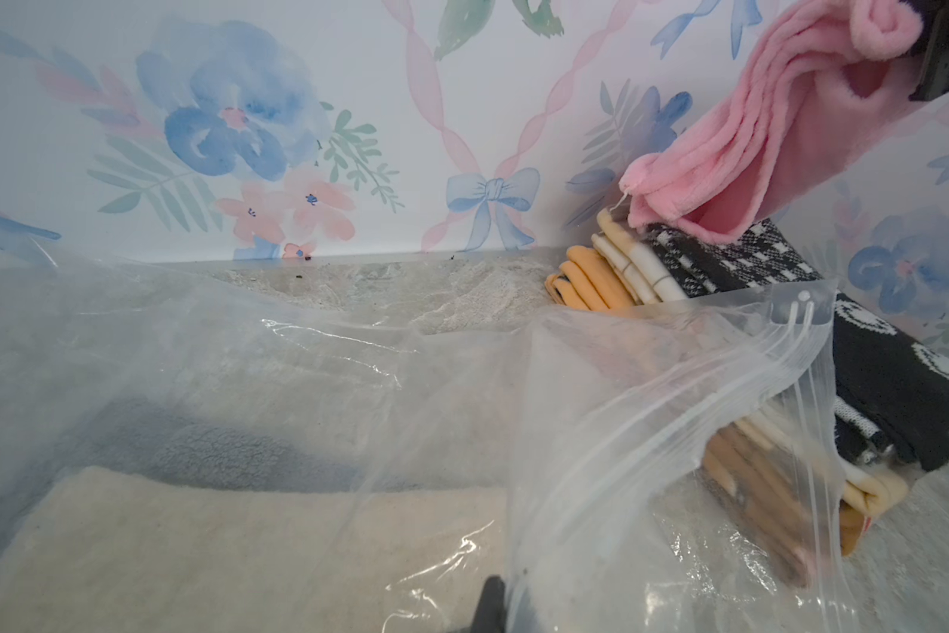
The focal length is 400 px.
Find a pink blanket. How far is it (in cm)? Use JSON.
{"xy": [811, 106], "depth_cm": 35.6}
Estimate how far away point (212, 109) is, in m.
0.391
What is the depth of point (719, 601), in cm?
34.5
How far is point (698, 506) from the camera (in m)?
0.400
